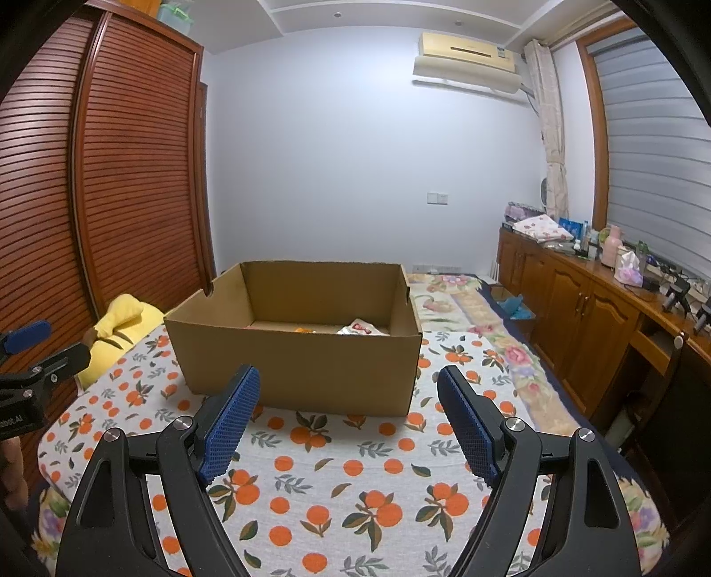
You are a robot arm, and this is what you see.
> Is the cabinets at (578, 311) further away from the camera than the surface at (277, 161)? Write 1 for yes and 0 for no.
0
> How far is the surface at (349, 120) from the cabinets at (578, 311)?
79.8 inches
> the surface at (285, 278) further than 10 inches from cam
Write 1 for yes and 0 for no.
1
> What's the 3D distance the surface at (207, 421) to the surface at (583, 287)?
62.6 inches
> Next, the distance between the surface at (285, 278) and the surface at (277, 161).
73.7 inches
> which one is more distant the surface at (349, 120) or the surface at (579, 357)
The surface at (349, 120)
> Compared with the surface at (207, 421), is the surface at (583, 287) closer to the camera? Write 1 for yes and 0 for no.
0
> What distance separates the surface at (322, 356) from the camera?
10.9 inches
